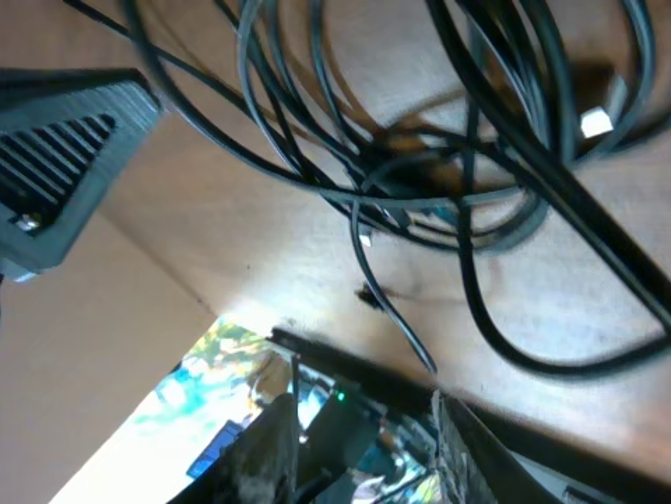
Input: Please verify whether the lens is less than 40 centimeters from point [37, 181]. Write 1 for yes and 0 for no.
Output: 1
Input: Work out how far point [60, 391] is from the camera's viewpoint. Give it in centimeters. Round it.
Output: 79 centimeters
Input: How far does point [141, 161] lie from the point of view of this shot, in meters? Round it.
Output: 0.41 meters
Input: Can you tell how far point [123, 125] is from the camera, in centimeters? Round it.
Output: 17 centimeters
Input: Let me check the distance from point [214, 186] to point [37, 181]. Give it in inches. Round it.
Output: 7 inches
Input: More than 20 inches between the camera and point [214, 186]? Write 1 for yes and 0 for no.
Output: 0
